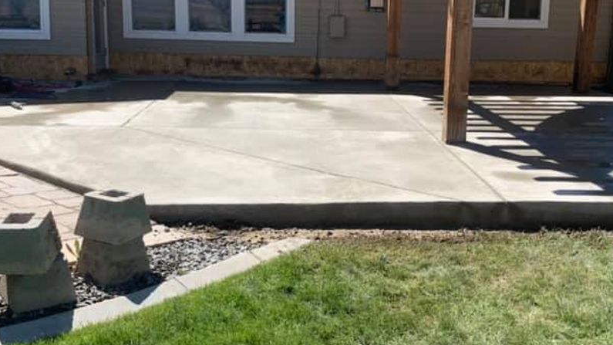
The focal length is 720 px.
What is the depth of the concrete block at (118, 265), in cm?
358.4
